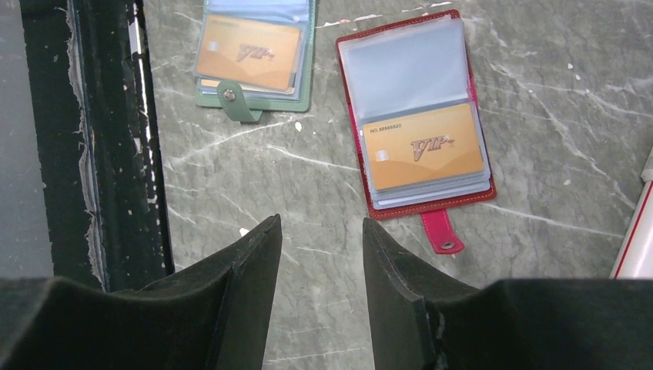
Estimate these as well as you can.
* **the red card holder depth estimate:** 11 in
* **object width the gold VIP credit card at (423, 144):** 2 in
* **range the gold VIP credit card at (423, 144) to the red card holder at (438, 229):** 3 in
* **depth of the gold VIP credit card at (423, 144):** 10 in
